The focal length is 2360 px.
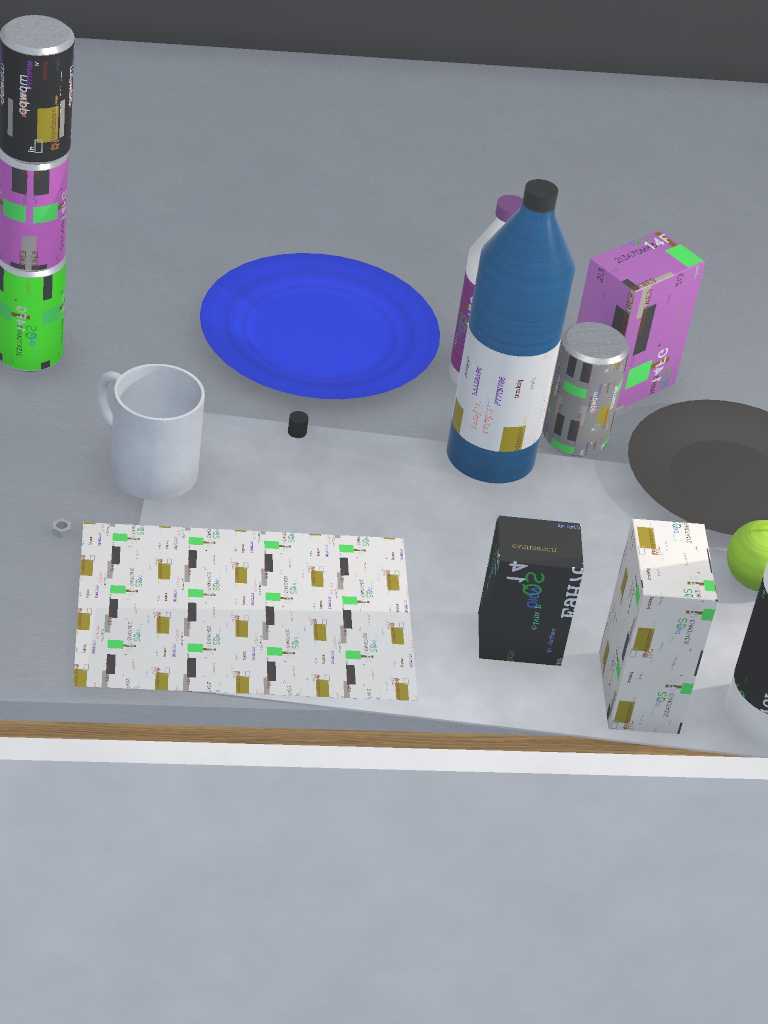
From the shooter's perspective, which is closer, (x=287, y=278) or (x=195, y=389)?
(x=195, y=389)

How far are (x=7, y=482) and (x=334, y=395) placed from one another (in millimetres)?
341

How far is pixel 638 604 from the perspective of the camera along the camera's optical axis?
195.8 centimetres

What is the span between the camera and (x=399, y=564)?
85.61 inches

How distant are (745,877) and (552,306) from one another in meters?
0.65

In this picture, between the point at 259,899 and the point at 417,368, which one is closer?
the point at 259,899

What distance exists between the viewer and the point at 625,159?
2.75 metres

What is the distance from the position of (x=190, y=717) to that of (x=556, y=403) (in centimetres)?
51.7

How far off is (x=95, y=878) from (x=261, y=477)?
0.68 m

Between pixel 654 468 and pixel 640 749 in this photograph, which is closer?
pixel 654 468

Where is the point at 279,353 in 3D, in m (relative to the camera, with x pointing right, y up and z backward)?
(-0.106, 0.161, -2.390)

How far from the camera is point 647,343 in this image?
235.2 centimetres

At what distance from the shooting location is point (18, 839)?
5.265ft

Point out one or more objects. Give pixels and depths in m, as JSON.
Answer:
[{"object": "can", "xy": [32, 317], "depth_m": 2.278}, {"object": "bottle", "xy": [512, 342], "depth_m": 2.167}]

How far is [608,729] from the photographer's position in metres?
2.05

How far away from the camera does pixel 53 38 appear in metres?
2.10

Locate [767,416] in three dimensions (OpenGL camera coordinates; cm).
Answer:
(38.7, 9.6, -237.7)

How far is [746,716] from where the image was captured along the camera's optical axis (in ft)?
6.71
